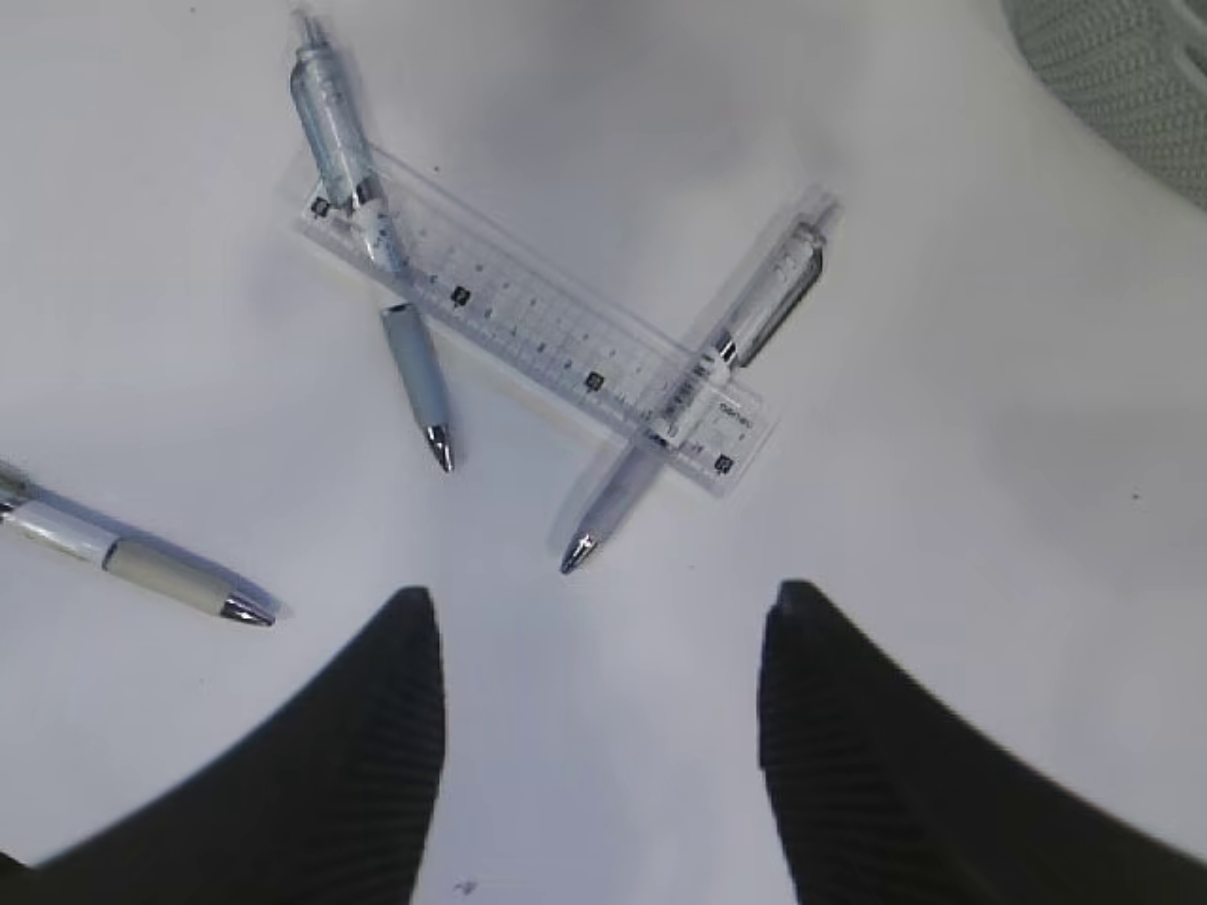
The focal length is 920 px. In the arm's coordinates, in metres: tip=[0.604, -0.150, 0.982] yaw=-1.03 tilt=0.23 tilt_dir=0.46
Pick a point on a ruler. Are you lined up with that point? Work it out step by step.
Ruler: pixel (540, 323)
Spot straight below the gripper: (578, 387)
Offset right in the image ≈ -0.011 m
Offset up in the image ≈ 0.020 m
Image right, in the arm's axes = (cos(yaw), sin(yaw)) = (cos(-1.03), sin(-1.03)) = (0.515, -0.857)
Image up, in the arm's axes = (-sin(yaw), cos(yaw)) = (0.857, 0.515)
Move = offset right × image right + offset up × image up = -0.011 × (0.515, -0.857) + 0.020 × (0.857, 0.515) = (0.011, 0.020) m
Goal = tip + move = (0.604, -0.150) + (0.011, 0.020) = (0.615, -0.130) m
Length of the move = √(0.011² + 0.020²) = 0.023 m
Lined up (within 0.02 m)? 0.023 ≥ 0.02, so no
